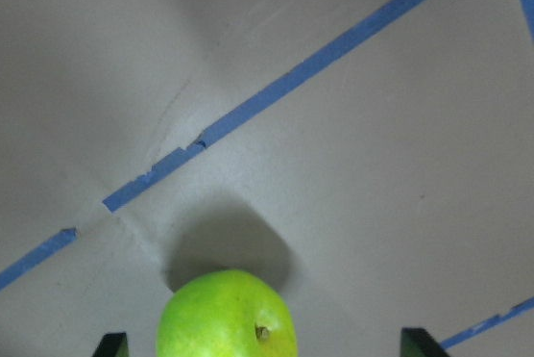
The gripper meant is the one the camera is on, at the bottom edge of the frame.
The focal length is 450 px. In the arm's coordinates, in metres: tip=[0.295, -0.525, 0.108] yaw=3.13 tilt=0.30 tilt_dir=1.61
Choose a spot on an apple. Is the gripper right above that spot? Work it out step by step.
Apple: at (225, 337)
Spot straight below the gripper: (244, 198)
Gap right in the image ~ -0.014 m
Gap up in the image ~ -0.053 m
Image right, in the arm's axes = (cos(yaw), sin(yaw)) = (cos(3.13), sin(3.13)) = (-1.000, 0.012)
Image up, in the arm's axes = (-sin(yaw), cos(yaw)) = (-0.012, -1.000)
Move = gap right * image right + gap up * image up = -0.014 * (-1.000, 0.012) + (-0.053) * (-0.012, -1.000) = (0.015, 0.053) m
New position = tip + move = (0.295, -0.525) + (0.015, 0.053) = (0.310, -0.472) m
Length of the move = sqrt(0.015**2 + 0.053**2) = 0.055 m
Lined up (within 0.02 m)? 0.055 >= 0.02, so no
